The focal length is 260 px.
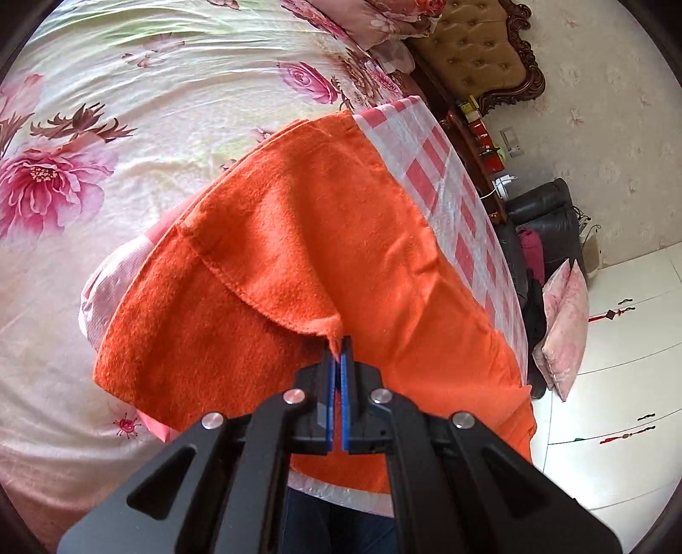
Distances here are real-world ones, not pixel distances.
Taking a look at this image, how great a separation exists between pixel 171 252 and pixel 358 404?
0.09 metres

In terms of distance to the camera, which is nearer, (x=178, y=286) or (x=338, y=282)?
(x=178, y=286)

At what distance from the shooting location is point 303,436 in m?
0.07

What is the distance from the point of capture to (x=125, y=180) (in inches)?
6.65

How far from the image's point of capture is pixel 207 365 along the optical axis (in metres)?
0.10

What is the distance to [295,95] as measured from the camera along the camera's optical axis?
35.2 cm

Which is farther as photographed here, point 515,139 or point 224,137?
point 515,139

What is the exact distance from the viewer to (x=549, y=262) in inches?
41.65

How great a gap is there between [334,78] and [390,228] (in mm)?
479

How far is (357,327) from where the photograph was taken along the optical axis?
0.508 feet

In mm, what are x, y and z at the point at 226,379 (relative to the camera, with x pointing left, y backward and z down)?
(47, -98, 41)

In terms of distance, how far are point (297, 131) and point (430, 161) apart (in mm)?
232

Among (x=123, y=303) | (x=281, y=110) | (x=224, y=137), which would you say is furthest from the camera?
(x=281, y=110)

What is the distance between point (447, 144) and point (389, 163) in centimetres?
30.7

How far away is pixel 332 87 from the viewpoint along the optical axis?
434mm

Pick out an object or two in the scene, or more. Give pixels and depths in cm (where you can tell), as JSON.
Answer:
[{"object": "orange pants", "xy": [299, 256], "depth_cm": 12.4}, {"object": "pink-and-white checked cloth", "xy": [431, 179], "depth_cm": 30.0}, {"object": "floral bed", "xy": [128, 107]}]

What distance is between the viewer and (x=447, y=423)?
0.07 meters

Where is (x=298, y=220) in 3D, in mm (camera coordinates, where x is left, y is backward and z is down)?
(22, -136, -32)
